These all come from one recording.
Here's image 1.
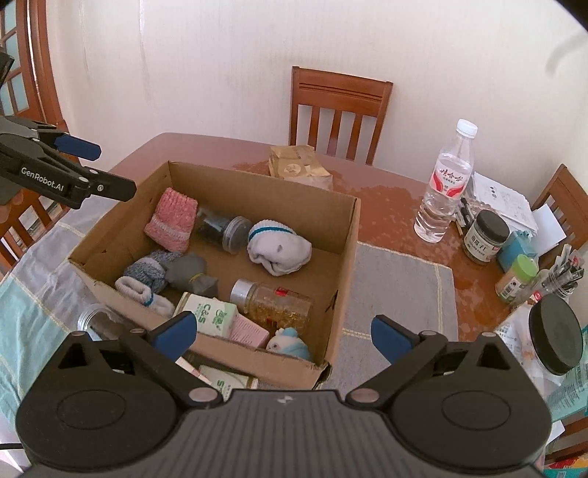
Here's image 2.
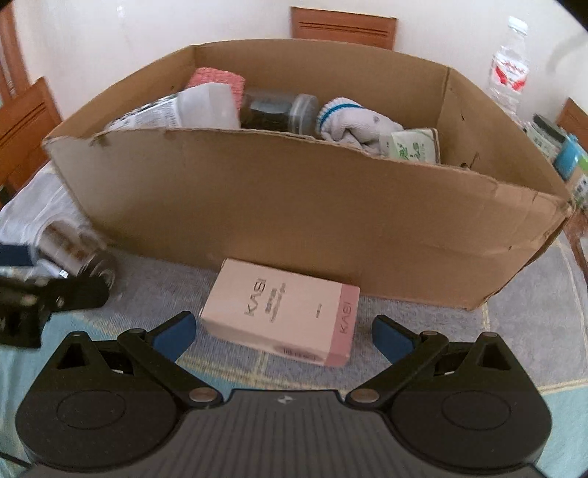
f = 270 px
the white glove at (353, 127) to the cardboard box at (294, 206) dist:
15.7 centimetres
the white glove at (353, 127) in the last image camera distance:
22.0 centimetres
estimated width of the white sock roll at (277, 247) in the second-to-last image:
8.7 centimetres
